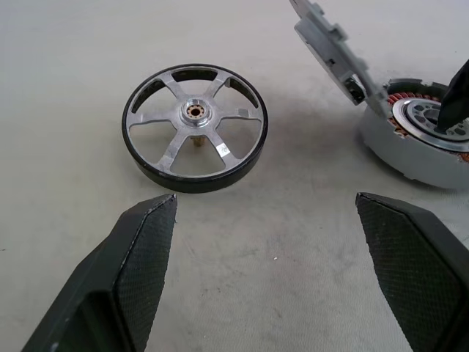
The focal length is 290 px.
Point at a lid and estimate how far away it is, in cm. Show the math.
Position in the image: (325, 38)
Edge pixels: (324, 68), (350, 49)
Size in the image = sqrt((350 - 324)**2 + (68 - 49)**2) = 32 px
Physical size ~ 1.6 cm
Depth = focal length * physical size / size in the image = 290 * 1.6 / 32 = 14.5 cm
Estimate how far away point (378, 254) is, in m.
0.09
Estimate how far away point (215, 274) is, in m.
0.14
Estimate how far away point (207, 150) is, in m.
0.19
